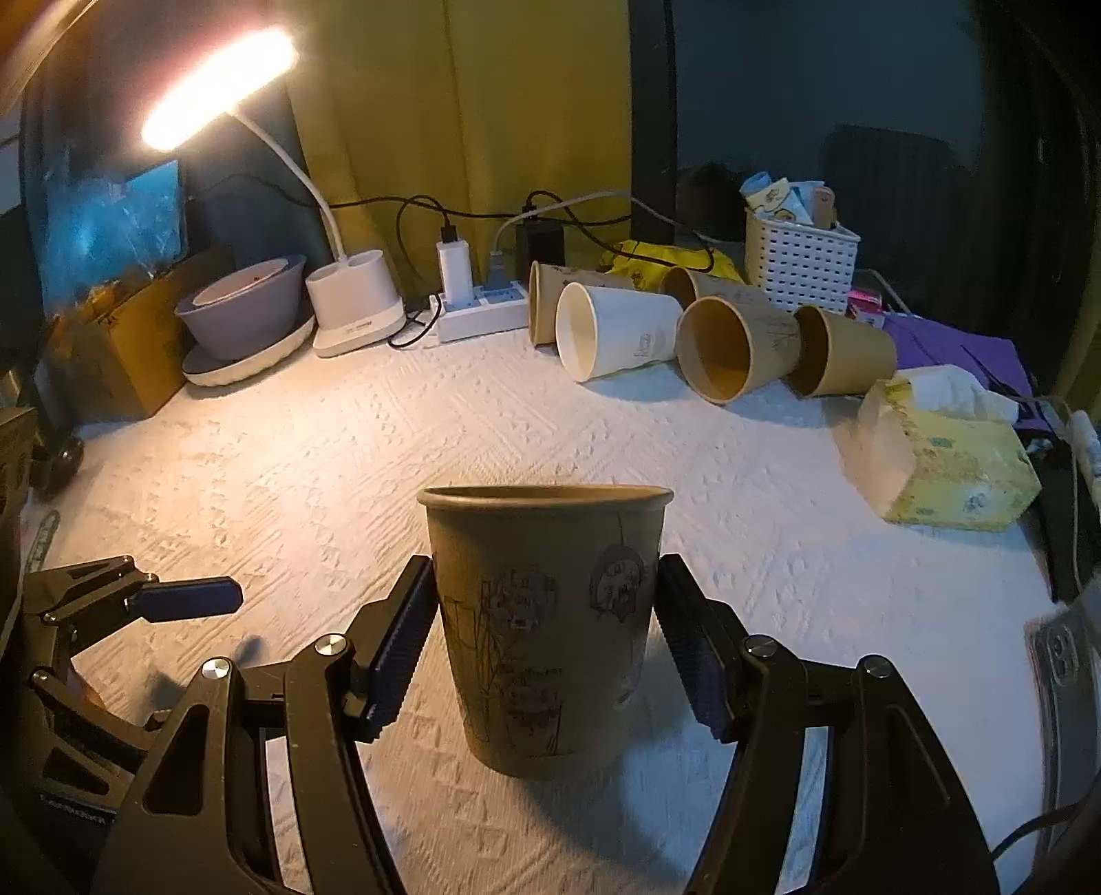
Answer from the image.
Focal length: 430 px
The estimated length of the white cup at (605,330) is 9.1cm.
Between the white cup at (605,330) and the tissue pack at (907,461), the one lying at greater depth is the white cup.
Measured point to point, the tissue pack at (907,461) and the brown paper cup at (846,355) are 10.2cm apart.
